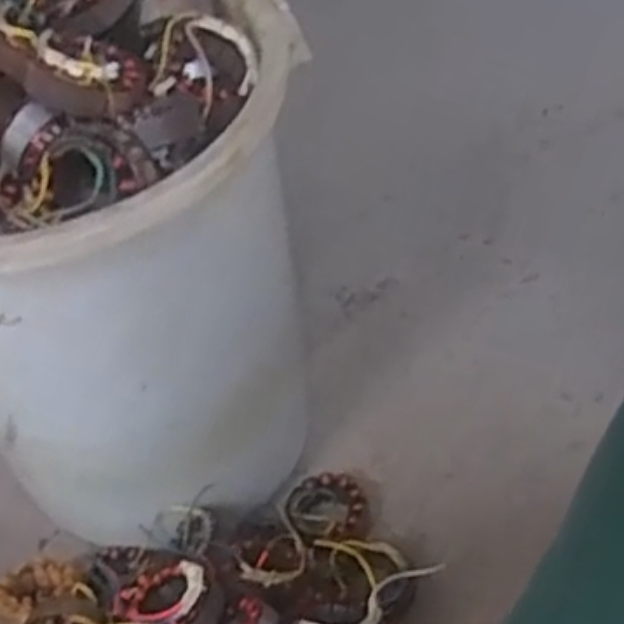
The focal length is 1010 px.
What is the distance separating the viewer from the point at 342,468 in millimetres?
1108

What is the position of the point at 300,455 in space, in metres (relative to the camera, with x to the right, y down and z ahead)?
(-0.012, 0.159, 1.106)

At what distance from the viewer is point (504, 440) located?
43.98 inches

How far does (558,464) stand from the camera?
1.092 metres

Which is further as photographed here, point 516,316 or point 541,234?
point 541,234

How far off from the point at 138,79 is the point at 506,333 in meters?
0.588

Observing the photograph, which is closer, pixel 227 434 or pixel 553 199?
pixel 227 434

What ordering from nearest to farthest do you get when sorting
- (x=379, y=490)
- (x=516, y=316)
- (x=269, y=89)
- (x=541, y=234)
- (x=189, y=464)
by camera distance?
1. (x=269, y=89)
2. (x=189, y=464)
3. (x=379, y=490)
4. (x=516, y=316)
5. (x=541, y=234)

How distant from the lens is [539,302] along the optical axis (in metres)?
1.267

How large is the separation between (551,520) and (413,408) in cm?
20.8

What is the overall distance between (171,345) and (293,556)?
24.8 cm

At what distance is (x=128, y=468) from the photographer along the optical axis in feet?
3.102

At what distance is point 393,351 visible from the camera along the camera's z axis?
1206mm

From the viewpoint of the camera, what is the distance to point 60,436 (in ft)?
2.995

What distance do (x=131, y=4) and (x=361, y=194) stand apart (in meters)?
0.614

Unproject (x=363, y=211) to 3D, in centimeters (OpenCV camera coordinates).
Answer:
(7.4, -13.7, 144.2)

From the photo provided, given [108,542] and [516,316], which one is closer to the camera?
[108,542]

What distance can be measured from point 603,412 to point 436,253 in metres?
0.329

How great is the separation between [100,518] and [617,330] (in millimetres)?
633

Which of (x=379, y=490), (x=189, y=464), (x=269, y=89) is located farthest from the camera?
(x=379, y=490)

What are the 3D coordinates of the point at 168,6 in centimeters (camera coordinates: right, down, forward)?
(-11.6, -24.7, 87.8)

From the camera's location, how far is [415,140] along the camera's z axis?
1.425m

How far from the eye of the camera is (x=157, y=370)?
878mm
